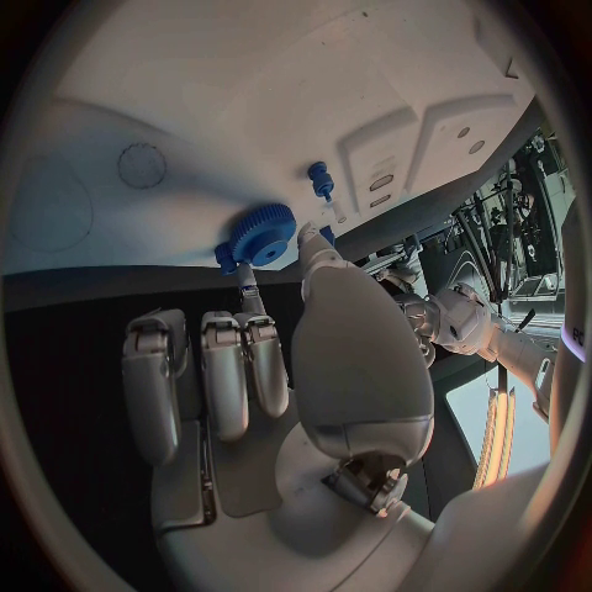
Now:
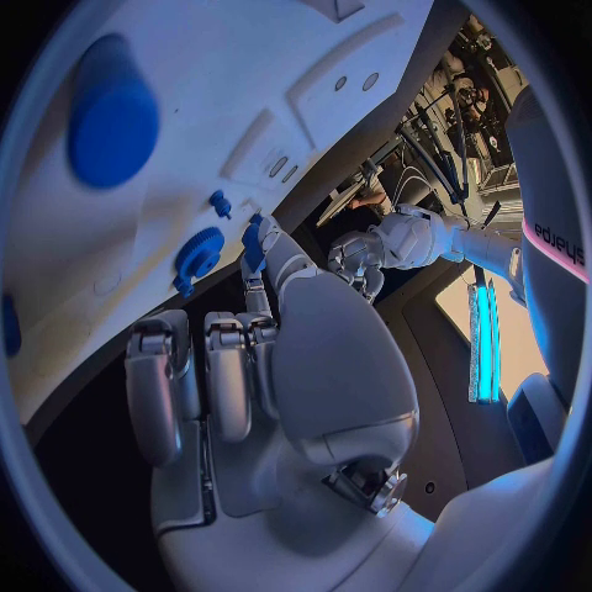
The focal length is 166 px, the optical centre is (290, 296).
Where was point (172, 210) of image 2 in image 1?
[273, 137]
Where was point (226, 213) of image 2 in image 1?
[326, 192]
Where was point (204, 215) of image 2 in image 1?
[295, 182]
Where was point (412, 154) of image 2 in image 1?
[455, 243]
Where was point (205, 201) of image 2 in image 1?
[305, 165]
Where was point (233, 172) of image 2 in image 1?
[352, 151]
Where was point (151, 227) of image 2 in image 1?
[238, 136]
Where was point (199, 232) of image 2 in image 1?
[274, 203]
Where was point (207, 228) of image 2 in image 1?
[284, 205]
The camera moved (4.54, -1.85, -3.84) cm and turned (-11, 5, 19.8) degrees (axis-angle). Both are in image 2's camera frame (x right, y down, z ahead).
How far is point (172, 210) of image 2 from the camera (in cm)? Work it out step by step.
In image 1: (273, 137)
Lens distortion: too large to triangulate
Depth by eye ≈ 9.1 cm
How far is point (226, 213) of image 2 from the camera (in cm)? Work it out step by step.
In image 1: (326, 192)
Lens distortion: too large to triangulate
Depth by eye ≈ 12.4 cm
